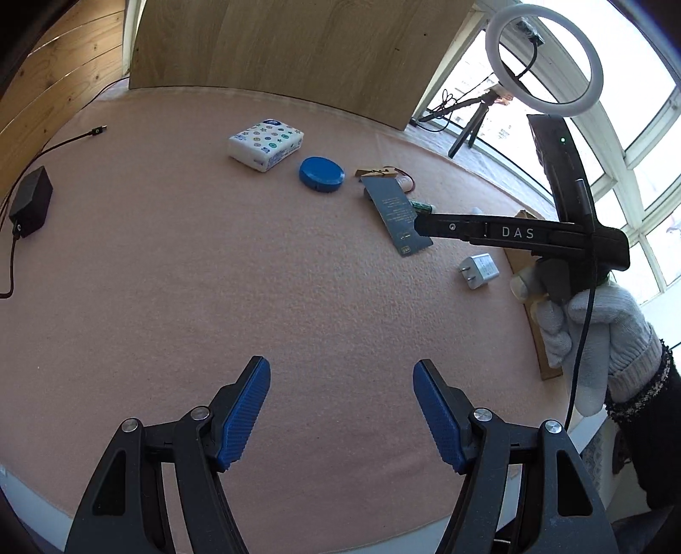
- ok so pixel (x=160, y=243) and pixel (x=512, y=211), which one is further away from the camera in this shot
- pixel (x=512, y=211)
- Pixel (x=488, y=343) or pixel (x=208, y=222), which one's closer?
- pixel (x=208, y=222)
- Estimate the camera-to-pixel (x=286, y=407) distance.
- approximately 160 millimeters
